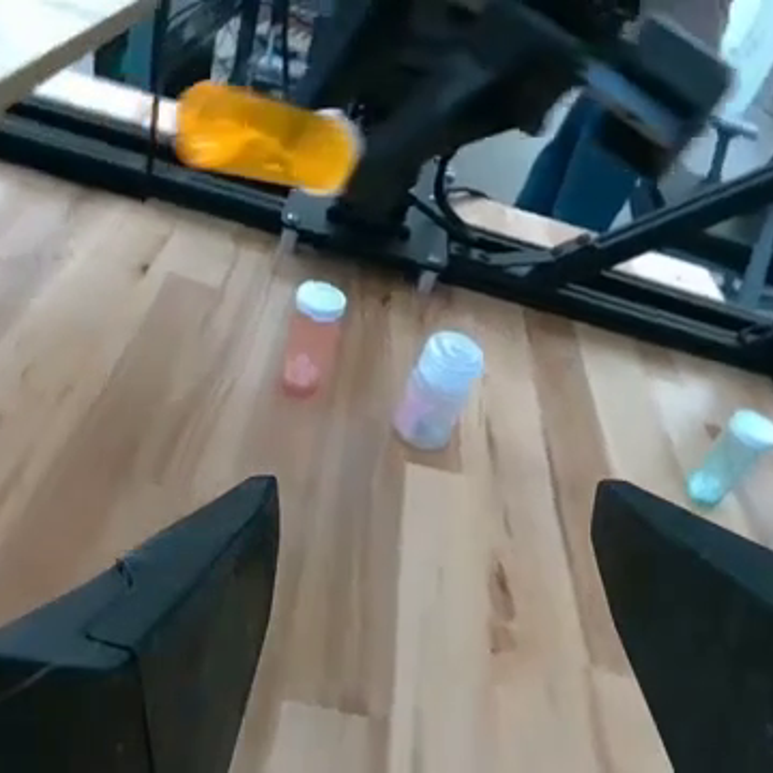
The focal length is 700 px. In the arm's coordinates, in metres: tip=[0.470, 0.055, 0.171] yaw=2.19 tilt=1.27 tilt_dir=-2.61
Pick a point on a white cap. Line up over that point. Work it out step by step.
White cap: at (756, 432)
Going straight down, the gripper lands: below the image
Offset right in the image ≈ 0.237 m
Offset up in the image ≈ 0.218 m
Image right, in the arm's axes = (cos(yaw), sin(yaw)) = (cos(2.19), sin(2.19)) = (-0.580, 0.814)
Image up, in the arm's axes = (-sin(yaw), cos(yaw)) = (-0.814, -0.580)
Move = offset right · image right + offset up · image up = 0.237 · (-0.580, 0.814) + 0.218 · (-0.814, -0.580) = (-0.315, 0.066) m
Goal = tip + move = (0.470, 0.055) + (-0.315, 0.066) = (0.155, 0.121) m
Length of the move = √((-0.315)² + 0.066²) = 0.322 m
Lined up before moving (within 0.02 m)? 0.322 ≥ 0.02, so no
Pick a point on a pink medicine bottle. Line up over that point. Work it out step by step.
Pink medicine bottle: at (318, 318)
Going straight down, the gripper lands: below the image
Offset right in the image ≈ -0.015 m
Offset up in the image ≈ 0.233 m
Image right, in the arm's axes = (cos(yaw), sin(yaw)) = (cos(2.19), sin(2.19)) = (-0.580, 0.814)
Image up, in the arm's axes = (-sin(yaw), cos(yaw)) = (-0.814, -0.580)
Move = offset right · image right + offset up · image up = -0.015 · (-0.580, 0.814) + 0.233 · (-0.814, -0.580) = (-0.181, -0.147) m
Goal = tip + move = (0.470, 0.055) + (-0.181, -0.147) = (0.289, -0.092) m
Length of the move = √((-0.181)² + (-0.147)²) = 0.233 m
Lined up before moving (within 0.02 m)? 0.233 ≥ 0.02, so no
